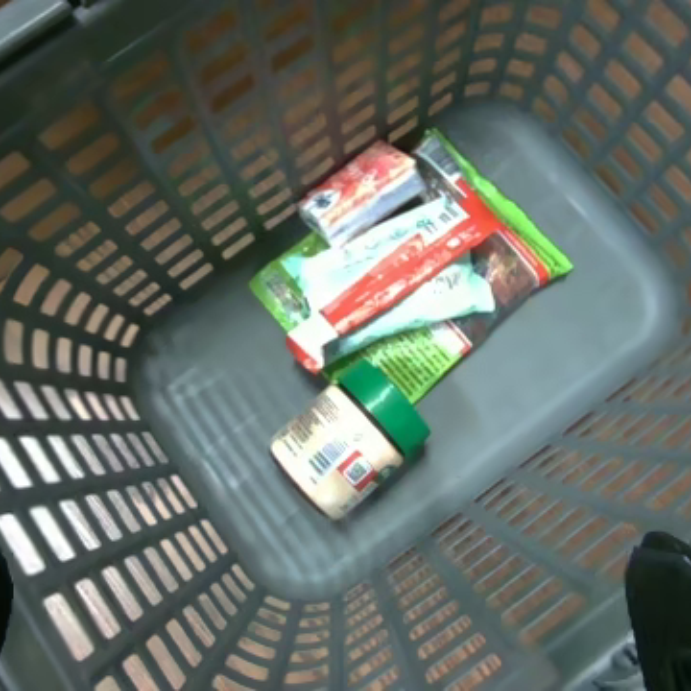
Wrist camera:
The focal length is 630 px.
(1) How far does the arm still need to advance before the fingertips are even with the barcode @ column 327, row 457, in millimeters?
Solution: about 228 millimeters
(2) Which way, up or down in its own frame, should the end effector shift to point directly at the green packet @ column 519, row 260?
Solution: down
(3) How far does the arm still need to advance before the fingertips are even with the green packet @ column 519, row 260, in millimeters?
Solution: about 336 millimeters
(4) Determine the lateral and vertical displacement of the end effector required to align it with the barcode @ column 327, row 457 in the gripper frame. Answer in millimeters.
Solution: right by 3 millimeters, down by 146 millimeters
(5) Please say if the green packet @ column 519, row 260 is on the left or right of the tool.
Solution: right
